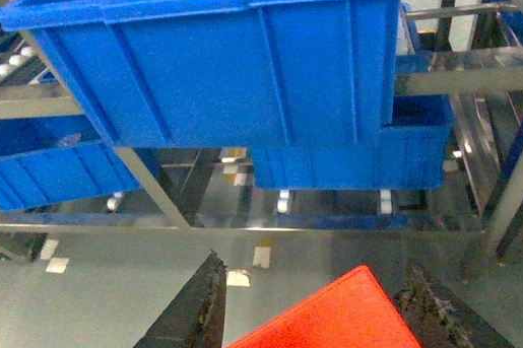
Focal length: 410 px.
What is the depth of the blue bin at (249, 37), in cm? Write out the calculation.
Real span ~ 32.2 cm
Endpoints: (35, 37), (396, 37)
Span in the image = 396 - 35 = 361 px
Distance from the camera = focal length * real span / span in the image = 410 * 32.2 / 361 = 36.6 cm
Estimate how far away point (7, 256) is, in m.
1.219
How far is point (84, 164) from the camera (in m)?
0.953
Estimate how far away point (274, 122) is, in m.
0.402
